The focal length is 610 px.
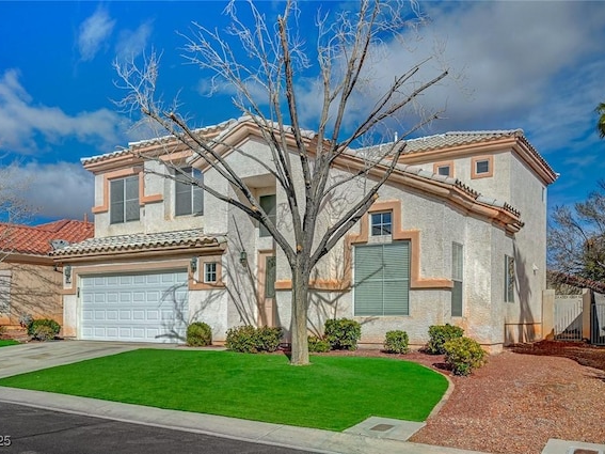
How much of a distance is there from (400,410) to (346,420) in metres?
1.15

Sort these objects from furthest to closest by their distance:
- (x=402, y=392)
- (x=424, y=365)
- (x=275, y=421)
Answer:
(x=424, y=365) > (x=402, y=392) > (x=275, y=421)

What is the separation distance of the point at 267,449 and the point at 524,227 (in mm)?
16934

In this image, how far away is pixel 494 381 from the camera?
1238cm

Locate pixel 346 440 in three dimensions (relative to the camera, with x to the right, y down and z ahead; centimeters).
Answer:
(61, 295, 852)

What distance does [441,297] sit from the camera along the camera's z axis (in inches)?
625

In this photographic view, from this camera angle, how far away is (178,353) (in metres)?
16.3

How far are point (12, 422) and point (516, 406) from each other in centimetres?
818

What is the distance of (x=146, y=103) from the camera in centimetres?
1392

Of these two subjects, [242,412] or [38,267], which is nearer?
[242,412]

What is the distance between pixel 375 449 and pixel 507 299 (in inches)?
502

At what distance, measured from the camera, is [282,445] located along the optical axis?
8325 millimetres

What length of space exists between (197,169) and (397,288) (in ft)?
27.6

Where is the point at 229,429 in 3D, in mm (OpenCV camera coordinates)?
(-1082, 3021, 9140)

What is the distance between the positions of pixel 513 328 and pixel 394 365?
8623mm

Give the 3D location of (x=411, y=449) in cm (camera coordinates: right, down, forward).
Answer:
(145, 295, 819)

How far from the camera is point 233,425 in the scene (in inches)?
369

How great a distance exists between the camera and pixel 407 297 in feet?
53.8

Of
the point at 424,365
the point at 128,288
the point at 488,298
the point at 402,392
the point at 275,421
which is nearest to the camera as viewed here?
the point at 275,421

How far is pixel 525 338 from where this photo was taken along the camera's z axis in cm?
2221

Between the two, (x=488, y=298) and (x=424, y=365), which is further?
(x=488, y=298)

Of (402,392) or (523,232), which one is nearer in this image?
(402,392)

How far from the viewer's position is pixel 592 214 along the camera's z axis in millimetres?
35877
